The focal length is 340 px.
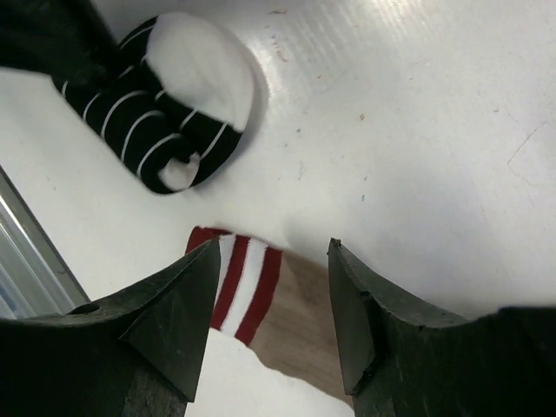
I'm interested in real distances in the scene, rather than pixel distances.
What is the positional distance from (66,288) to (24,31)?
195 mm

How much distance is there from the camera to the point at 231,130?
17.4cm

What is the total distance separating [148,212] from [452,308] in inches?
7.28

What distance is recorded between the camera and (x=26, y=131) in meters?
0.23

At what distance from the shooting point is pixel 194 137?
17.4 cm

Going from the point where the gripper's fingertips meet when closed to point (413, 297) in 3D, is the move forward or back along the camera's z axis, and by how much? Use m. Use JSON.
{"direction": "back", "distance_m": 0.062}

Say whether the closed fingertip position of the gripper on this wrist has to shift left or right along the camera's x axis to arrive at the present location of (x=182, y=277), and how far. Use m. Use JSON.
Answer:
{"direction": "left", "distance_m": 0.025}

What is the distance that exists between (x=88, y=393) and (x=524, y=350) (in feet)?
0.21

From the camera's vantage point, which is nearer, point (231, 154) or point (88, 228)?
point (231, 154)

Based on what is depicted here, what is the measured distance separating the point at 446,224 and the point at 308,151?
77mm

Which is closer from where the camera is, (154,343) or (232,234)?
(154,343)

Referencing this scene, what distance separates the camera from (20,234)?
25.6cm

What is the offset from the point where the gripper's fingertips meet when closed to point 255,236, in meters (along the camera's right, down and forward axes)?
(-0.012, -0.001, 0.050)

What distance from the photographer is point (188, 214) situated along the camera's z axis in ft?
0.68

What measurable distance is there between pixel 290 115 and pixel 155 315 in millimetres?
122

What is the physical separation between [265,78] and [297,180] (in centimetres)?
5.4

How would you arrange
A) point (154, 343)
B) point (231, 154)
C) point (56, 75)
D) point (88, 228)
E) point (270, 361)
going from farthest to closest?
point (88, 228) → point (270, 361) → point (231, 154) → point (56, 75) → point (154, 343)

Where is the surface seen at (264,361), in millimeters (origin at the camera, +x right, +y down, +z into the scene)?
(-13, 96, 210)

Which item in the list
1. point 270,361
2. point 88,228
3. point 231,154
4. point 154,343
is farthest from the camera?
point 88,228

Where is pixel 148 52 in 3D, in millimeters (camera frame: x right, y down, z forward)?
(-67, -76, 166)

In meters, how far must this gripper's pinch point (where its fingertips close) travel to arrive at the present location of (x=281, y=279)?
0.05

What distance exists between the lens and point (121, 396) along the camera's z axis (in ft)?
0.22

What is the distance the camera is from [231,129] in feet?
0.57

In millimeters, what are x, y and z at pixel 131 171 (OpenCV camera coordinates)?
(-77, -18, 170)

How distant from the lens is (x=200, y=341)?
0.388ft

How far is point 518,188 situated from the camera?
15.3 cm
